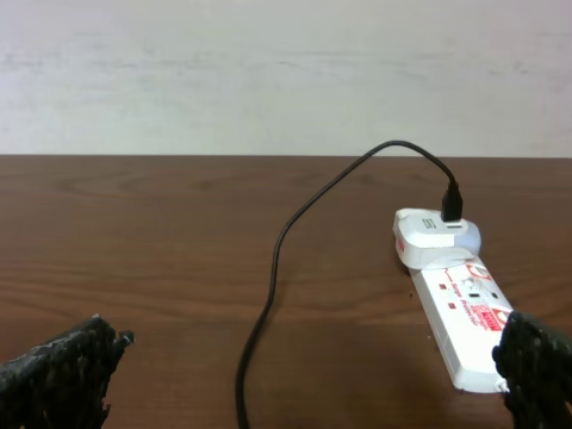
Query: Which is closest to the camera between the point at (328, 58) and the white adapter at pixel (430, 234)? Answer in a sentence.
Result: Of the point at (328, 58) and the white adapter at pixel (430, 234), nearest the camera position is the white adapter at pixel (430, 234).
